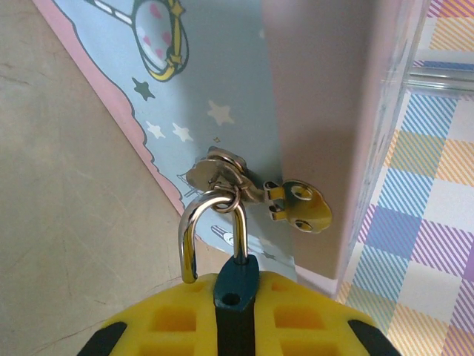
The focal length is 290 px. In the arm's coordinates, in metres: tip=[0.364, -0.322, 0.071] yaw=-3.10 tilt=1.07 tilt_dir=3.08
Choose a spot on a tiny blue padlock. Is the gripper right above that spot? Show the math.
Tiny blue padlock: at (235, 285)
Going straight down, the gripper lands at: (126, 239)
Gap right in the picture ≈ -0.009 m, after correcting for the viewing angle (in raw pixels, the point is right of the landing spot)
Gap up in the picture ≈ 0.015 m, after correcting for the viewing angle (in raw pixels, the point is below the landing spot)
Picture right, in the arm's axes = (cos(yaw), sin(yaw)) = (cos(-3.10), sin(-3.10)) = (-0.999, -0.042)
Picture up, in the arm's axes = (-sin(yaw), cos(yaw)) = (0.042, -0.999)
Move = gap right · picture right + gap up · picture up = -0.009 · (-0.999, -0.042) + 0.015 · (0.042, -0.999) = (0.010, -0.015) m
Target = tip + move = (0.364, -0.322) + (0.010, -0.015) = (0.374, -0.337) m
Length of the move = √(0.010² + (-0.015)²) = 0.018 m
Lined up (within 0.02 m)? 0.018 < 0.02, so yes
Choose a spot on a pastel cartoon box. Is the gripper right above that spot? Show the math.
Pastel cartoon box: at (222, 74)
Going straight down, the gripper lands at: (126, 239)
Gap right in the picture ≈ -0.010 m, after correcting for the viewing angle (in raw pixels, the point is right of the landing spot)
Gap up in the picture ≈ 0.067 m
Picture right, in the arm's axes = (cos(yaw), sin(yaw)) = (cos(-3.10), sin(-3.10)) = (-0.999, -0.042)
Picture up, in the arm's axes = (-sin(yaw), cos(yaw)) = (0.042, -0.999)
Move = gap right · picture right + gap up · picture up = -0.010 · (-0.999, -0.042) + 0.067 · (0.042, -0.999) = (0.013, -0.067) m
Target = tip + move = (0.364, -0.322) + (0.013, -0.067) = (0.377, -0.389) m
Length of the move = √(0.013² + (-0.067)²) = 0.068 m
Lined up (within 0.02 m)? 0.068 ≥ 0.02, so no
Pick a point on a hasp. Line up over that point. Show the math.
Hasp: at (300, 204)
Going straight down, the gripper lands at: (126, 239)
Gap right in the picture ≈ 0.001 m
Gap up in the picture ≈ 0.039 m
Picture right, in the arm's axes = (cos(yaw), sin(yaw)) = (cos(-3.10), sin(-3.10)) = (-0.999, -0.042)
Picture up, in the arm's axes = (-sin(yaw), cos(yaw)) = (0.042, -0.999)
Move = gap right · picture right + gap up · picture up = 0.001 · (-0.999, -0.042) + 0.039 · (0.042, -0.999) = (0.001, -0.039) m
Target = tip + move = (0.364, -0.322) + (0.001, -0.039) = (0.365, -0.361) m
Length of the move = √(0.001² + (-0.039)²) = 0.039 m
Lined up before moving (within 0.02 m)? 0.039 ≥ 0.02, so no
